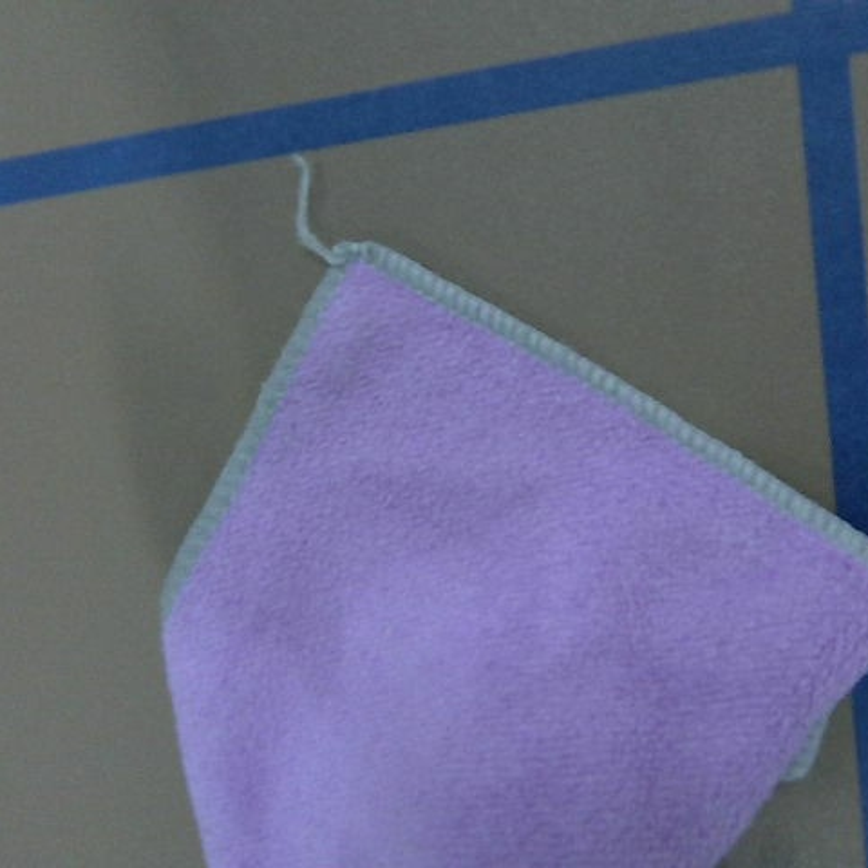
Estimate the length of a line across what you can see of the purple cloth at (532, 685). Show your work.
Physical size: about 13.6 cm
Edge pixels: (206, 507), (758, 808)
Size in pixels = sqrt((758 - 206)^2 + (808 - 507)^2) = 629 px
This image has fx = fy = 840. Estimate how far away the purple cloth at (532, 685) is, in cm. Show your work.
Depth = focal length * physical size / size in pixels = 840 * 13.6 / 629 = 18.2 cm
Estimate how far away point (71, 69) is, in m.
0.19
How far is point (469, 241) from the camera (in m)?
0.18
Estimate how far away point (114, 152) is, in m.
0.19
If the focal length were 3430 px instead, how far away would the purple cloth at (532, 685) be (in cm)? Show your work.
Depth = focal length * physical size / size in pixels = 3430 * 13.6 / 629 = 74.2 cm
